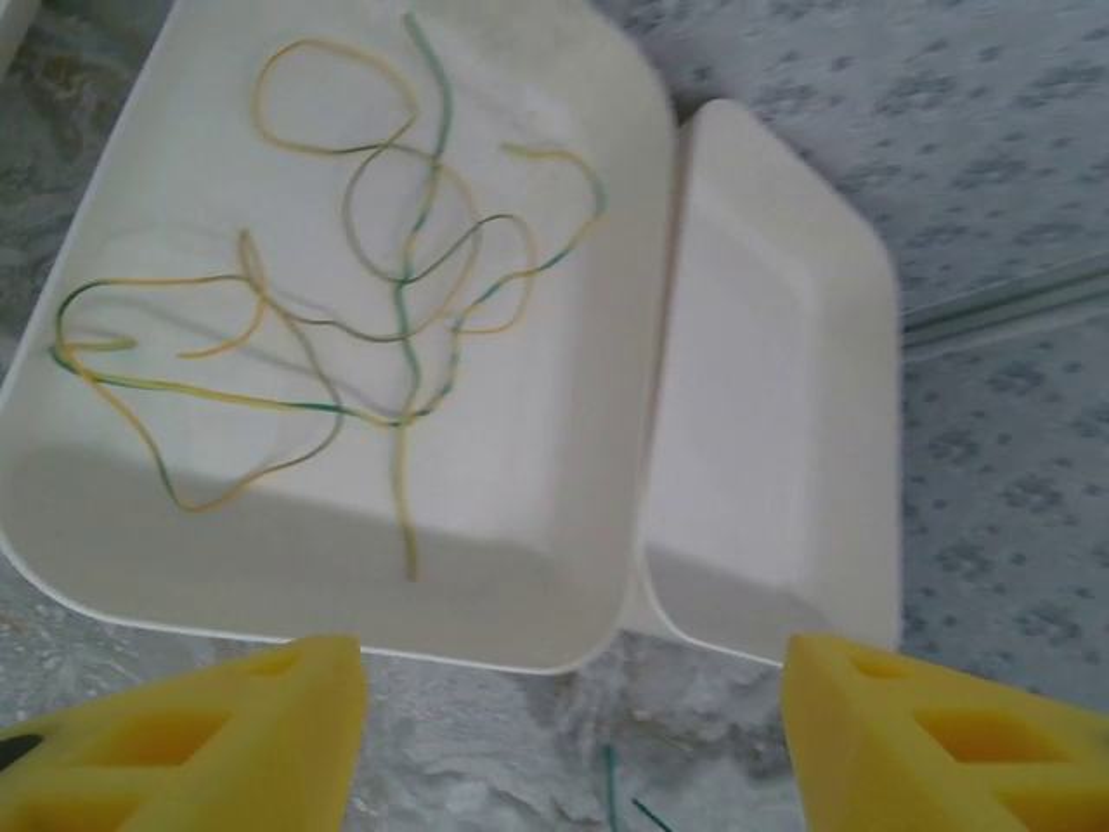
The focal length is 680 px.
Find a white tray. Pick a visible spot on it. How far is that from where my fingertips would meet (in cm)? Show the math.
Where the fingertips would meet: at (572, 672), depth ≈ 9.3 cm
White tray: at (529, 460), depth ≈ 39.1 cm
Forward = object depth − fingertip depth = 39.1 − 9.3 = 29.8 cm
Right of the fingertips ≈ -2.1 cm
Down from the fingertips ≈ -1.0 cm
Total distance = √(forward² + right² + down²) = √(29.8² + (-2.1)² + (-1.0)²) = 29.9 cm
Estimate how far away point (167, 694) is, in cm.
7.3
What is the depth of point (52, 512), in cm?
24.2
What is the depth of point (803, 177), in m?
0.514
